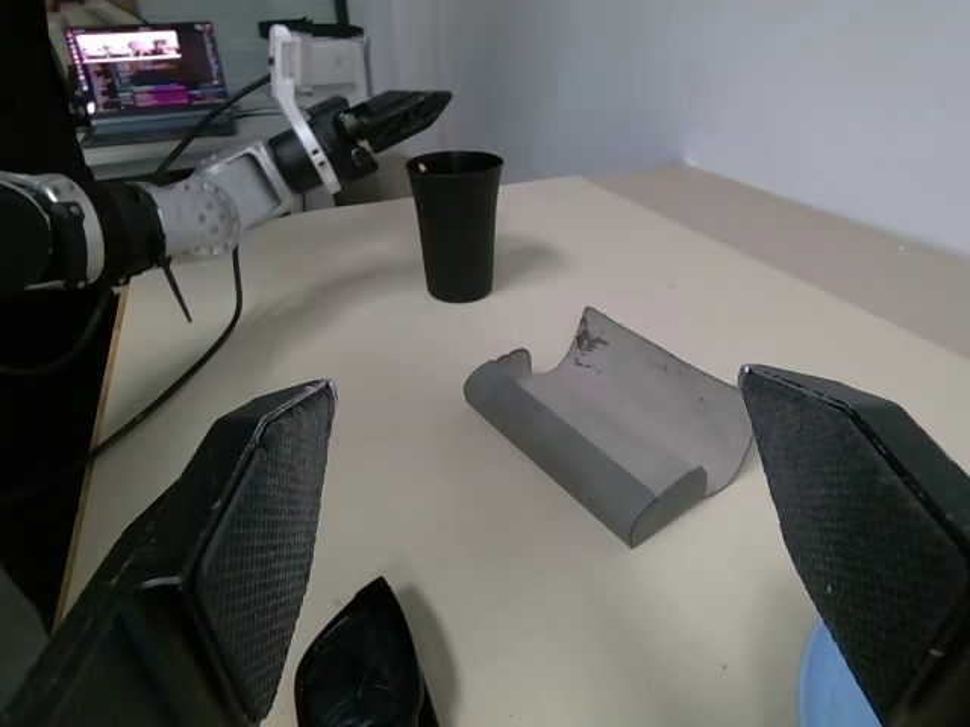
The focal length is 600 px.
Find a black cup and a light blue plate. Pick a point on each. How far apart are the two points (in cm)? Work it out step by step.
Black cup: pixel (459, 249), depth: about 49.8 cm
Light blue plate: pixel (829, 695), depth: about 21.8 cm
Gap across the image: about 26.3 cm
Depth gap = 49.8 - 21.8 = 28.0 cm
Distance = sqrt(gap across the image^2 + depth gap^2) = sqrt(26.3^2 + 28.0^2) = 38.4 cm
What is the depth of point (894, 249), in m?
0.625
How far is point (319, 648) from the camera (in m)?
0.244
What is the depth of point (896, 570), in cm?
6.5
